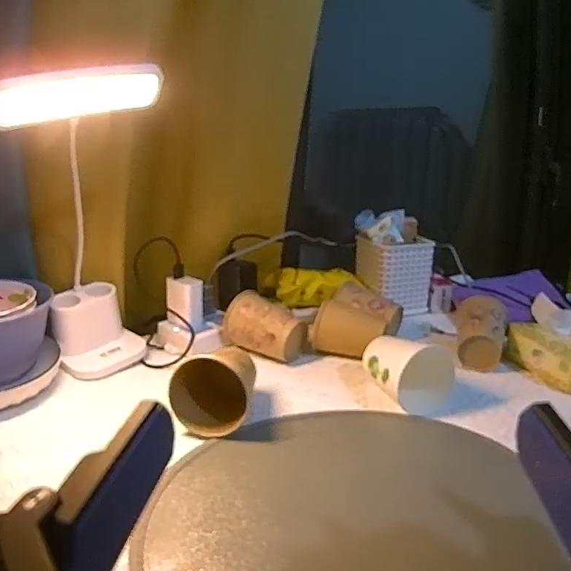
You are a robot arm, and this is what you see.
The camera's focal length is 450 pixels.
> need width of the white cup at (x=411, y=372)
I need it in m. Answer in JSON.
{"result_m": 0.065}
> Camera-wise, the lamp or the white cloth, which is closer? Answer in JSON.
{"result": "white cloth"}
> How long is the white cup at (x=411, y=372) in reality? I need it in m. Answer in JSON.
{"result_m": 0.095}
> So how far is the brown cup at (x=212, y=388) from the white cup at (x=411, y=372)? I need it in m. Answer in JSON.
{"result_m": 0.191}
